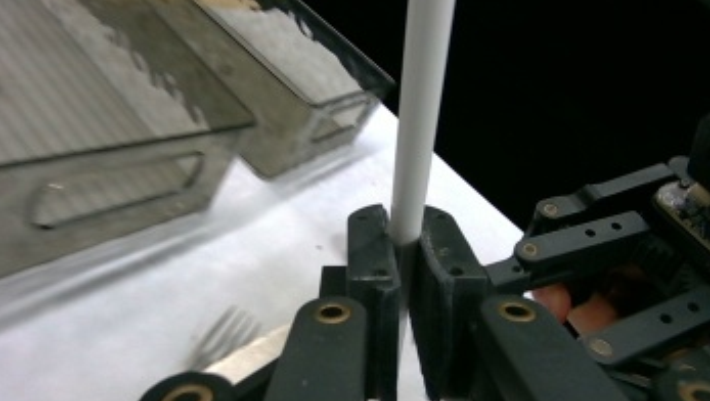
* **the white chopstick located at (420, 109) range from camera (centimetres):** 8.0
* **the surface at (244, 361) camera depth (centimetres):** 21.2
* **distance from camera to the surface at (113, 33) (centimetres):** 31.4
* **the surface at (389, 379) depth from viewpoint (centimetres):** 8.0
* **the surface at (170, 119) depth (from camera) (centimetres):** 30.0
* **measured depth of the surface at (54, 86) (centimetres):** 29.6
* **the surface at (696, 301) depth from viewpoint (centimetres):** 13.6
